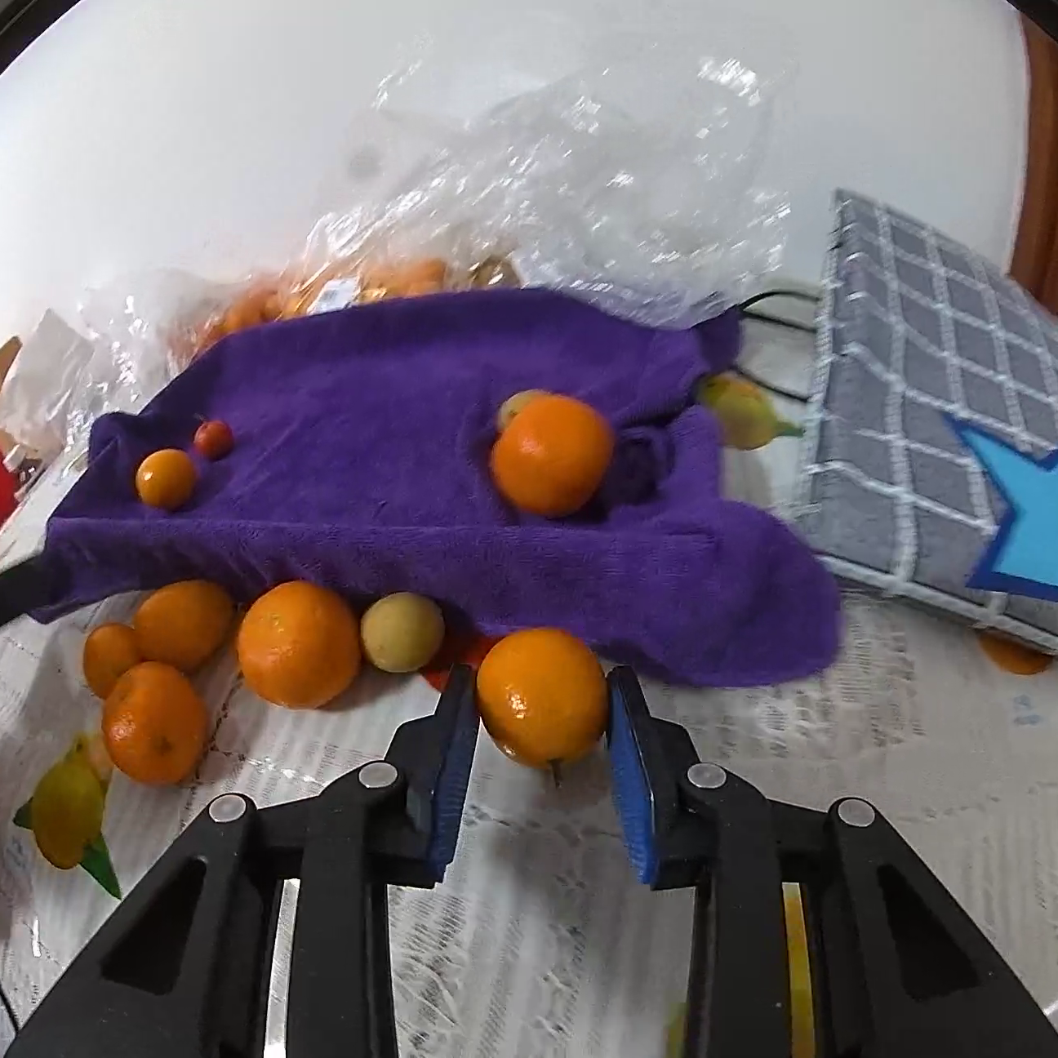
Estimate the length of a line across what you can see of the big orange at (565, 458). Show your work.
Actual size: about 3.9 cm
Edge pixels: (494, 442), (608, 468)
Apparent size = sqrt((608 - 494)^2 + (468 - 442)^2) = 117 px
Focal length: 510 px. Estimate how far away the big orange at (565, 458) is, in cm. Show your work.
Depth = focal length * actual size / apparent size = 510 * 3.9 / 117 = 17.0 cm
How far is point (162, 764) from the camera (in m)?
0.11
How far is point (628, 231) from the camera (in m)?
0.26
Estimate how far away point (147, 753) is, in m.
0.11
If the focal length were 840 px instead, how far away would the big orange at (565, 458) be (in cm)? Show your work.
Depth = focal length * actual size / apparent size = 840 * 3.9 / 117 = 28.0 cm
